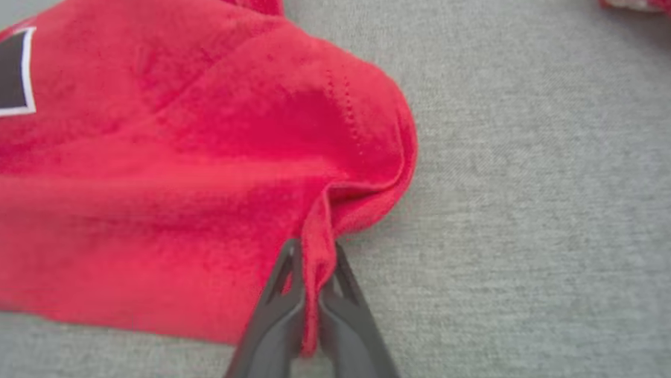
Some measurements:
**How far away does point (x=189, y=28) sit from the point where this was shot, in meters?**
about 0.130 meters

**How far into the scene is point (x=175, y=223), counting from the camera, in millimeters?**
about 109 millimeters

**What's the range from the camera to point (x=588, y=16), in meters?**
about 0.167 meters

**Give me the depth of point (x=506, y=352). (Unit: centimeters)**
about 9.4 centimeters

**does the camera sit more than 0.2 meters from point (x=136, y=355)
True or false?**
false

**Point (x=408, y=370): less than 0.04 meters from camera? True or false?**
false

